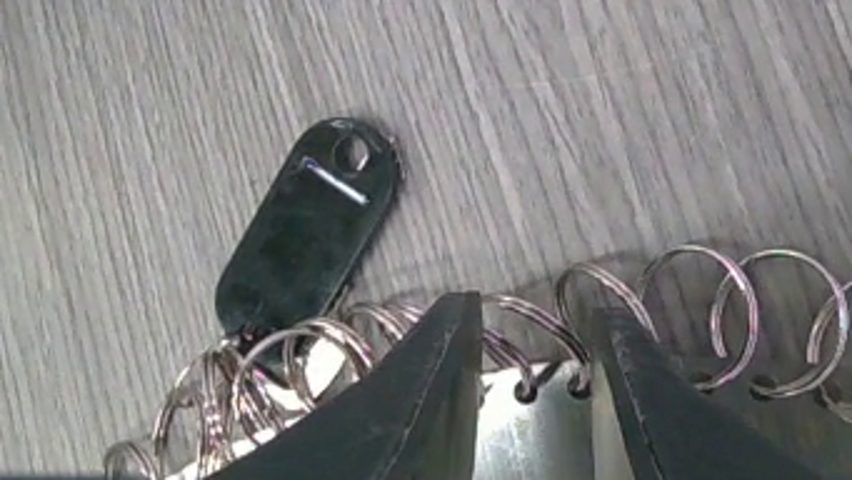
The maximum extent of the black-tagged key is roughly 0.05 meters.
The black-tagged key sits 0.18 meters from the camera.
